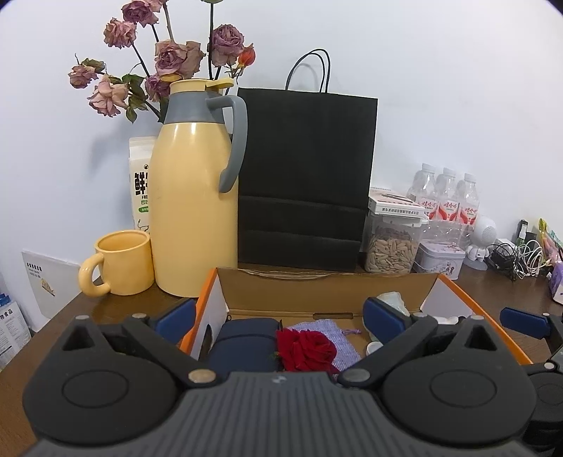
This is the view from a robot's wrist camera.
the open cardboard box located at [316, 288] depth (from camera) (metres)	0.34
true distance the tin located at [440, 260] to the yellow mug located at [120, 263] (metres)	0.57
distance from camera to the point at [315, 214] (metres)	0.47
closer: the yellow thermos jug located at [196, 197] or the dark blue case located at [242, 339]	dark blue case
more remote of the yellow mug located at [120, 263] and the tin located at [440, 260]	tin
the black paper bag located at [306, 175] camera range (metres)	0.46
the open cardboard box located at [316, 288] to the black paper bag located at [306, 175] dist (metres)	0.21
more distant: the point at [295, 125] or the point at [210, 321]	point at [295, 125]
